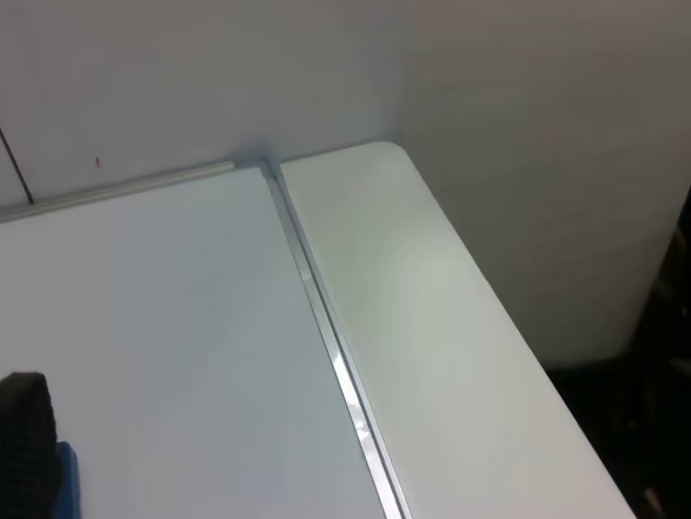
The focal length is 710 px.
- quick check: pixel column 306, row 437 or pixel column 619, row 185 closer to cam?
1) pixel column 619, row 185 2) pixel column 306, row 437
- 2) pixel column 306, row 437
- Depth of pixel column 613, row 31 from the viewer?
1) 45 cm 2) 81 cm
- 2) 81 cm
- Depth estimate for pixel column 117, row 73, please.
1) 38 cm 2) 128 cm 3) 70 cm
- 3) 70 cm
